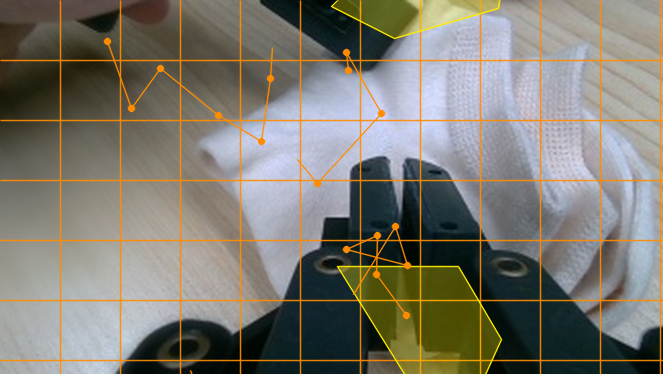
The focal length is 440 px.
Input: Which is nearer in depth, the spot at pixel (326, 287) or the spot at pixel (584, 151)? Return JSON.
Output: {"estimate": "spot at pixel (326, 287)"}
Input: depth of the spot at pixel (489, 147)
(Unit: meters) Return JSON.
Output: {"estimate_m": 0.095}
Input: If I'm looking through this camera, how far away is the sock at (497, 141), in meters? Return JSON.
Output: {"estimate_m": 0.093}
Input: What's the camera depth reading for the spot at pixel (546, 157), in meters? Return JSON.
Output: {"estimate_m": 0.092}
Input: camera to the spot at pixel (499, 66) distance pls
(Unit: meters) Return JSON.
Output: {"estimate_m": 0.101}
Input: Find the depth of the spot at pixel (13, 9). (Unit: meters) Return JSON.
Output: {"estimate_m": 0.102}
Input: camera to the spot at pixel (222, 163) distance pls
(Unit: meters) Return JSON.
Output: {"estimate_m": 0.103}
